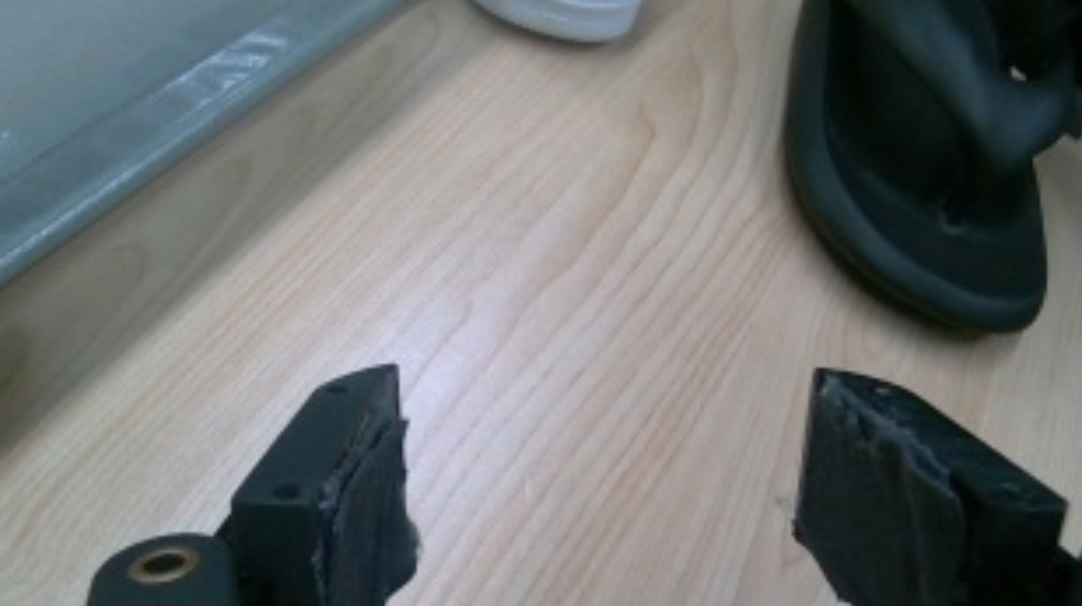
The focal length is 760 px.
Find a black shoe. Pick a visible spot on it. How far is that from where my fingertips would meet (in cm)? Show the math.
Where the fingertips would meet: pixel (596, 427), depth ≈ 11.2 cm
Black shoe: pixel (908, 187), depth ≈ 30.3 cm
Forward = object depth - fingertip depth = 30.3 - 11.2 = 19.1 cm
Right of the fingertips ≈ 14.2 cm
Down from the fingertips ≈ -9.3 cm
Straight-line distance = sqrt(forward^2 + right^2 + down^2) = sqrt(19.1^2 + 14.2^2 + (-9.3)^2) = 25.6 cm
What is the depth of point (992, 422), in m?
0.282
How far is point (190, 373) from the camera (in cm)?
21.9
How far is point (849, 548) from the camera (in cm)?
9.6
